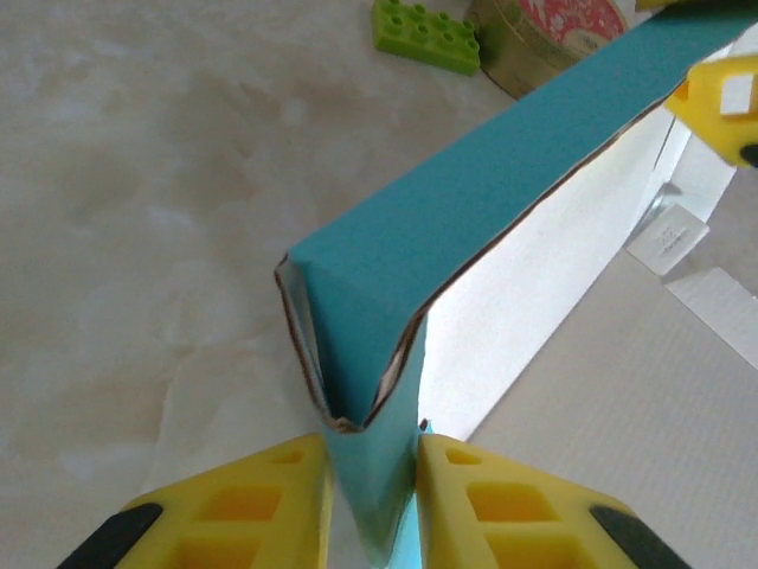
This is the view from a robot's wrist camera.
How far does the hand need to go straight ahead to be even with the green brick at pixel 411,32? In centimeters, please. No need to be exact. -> Around 22 centimeters
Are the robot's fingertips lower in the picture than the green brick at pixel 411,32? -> Yes
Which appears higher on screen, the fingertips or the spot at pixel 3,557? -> The fingertips
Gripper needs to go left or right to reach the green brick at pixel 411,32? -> Right
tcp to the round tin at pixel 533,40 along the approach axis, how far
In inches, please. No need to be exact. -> Around 9 inches
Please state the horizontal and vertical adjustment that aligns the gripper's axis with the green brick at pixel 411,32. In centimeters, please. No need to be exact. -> Right: 2 centimeters, then up: 9 centimeters
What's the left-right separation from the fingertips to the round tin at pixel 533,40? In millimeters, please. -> Right: 88 millimeters
